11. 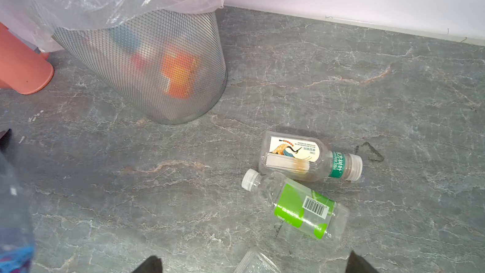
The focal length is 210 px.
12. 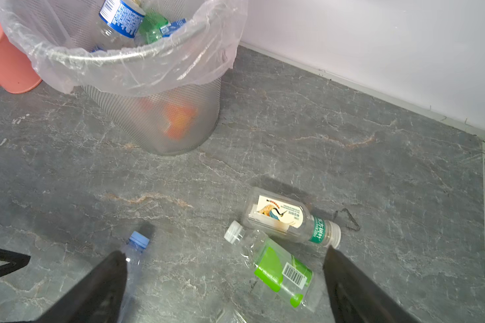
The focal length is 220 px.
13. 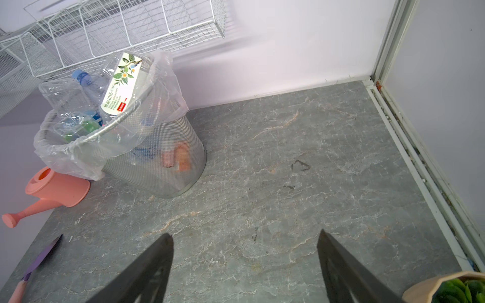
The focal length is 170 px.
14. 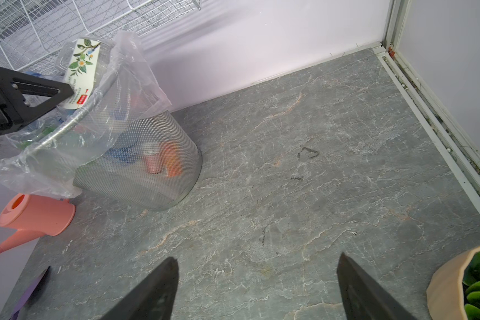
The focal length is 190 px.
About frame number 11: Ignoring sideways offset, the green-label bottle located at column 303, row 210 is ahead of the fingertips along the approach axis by 16 centimeters.
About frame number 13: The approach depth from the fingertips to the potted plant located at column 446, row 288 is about 5 centimeters.
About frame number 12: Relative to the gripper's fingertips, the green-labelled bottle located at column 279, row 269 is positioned 8 centimeters to the right, 23 centimeters down and 15 centimeters forward.
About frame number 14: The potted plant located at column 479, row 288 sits 18 centimeters from the camera.
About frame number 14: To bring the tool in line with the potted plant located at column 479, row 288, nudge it right.
